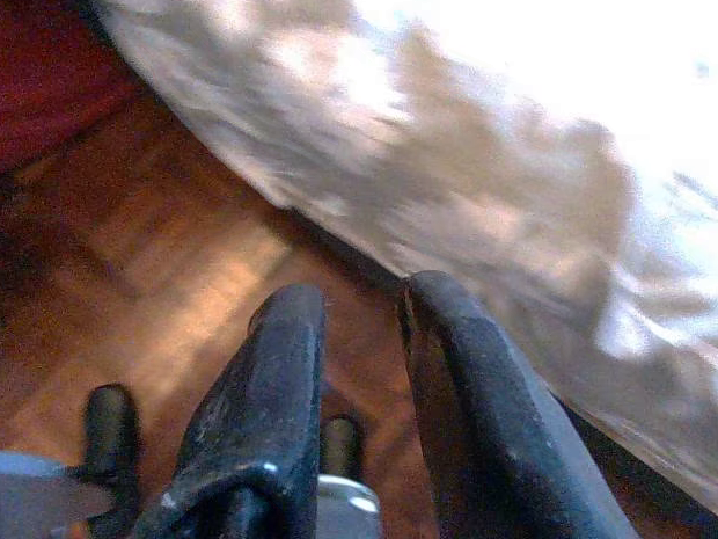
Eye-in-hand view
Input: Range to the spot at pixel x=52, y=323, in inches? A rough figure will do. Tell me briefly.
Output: The depth of the spot at pixel x=52, y=323 is 28 in.
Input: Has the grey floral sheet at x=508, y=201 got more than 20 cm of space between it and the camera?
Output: Yes.
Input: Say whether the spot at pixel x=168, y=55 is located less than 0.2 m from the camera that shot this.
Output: No.
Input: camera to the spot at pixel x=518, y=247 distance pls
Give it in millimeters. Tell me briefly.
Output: From where the picture was taken, the spot at pixel x=518, y=247 is about 304 mm away.
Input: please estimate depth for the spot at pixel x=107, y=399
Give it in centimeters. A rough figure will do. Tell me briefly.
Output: The depth of the spot at pixel x=107, y=399 is 64 cm.
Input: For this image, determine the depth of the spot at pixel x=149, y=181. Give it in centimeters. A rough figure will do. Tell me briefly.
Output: The distance from the camera to the spot at pixel x=149, y=181 is 76 cm.
